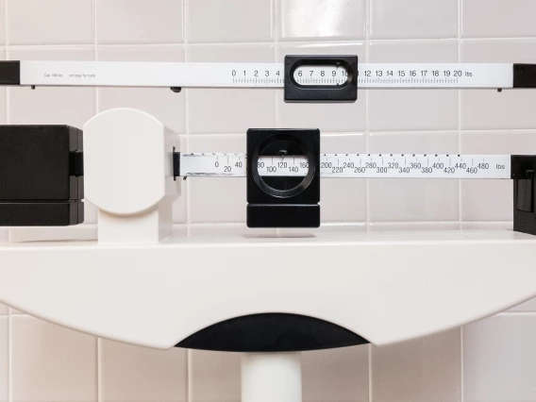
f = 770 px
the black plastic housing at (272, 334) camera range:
69.6 centimeters
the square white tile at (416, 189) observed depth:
95.5 centimeters
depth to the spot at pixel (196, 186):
95.3 centimeters
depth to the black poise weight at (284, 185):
73.1 centimeters
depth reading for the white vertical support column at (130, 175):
69.6 centimeters
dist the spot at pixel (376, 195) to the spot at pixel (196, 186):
22.4 centimeters
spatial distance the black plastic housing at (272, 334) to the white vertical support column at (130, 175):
19.2 centimeters
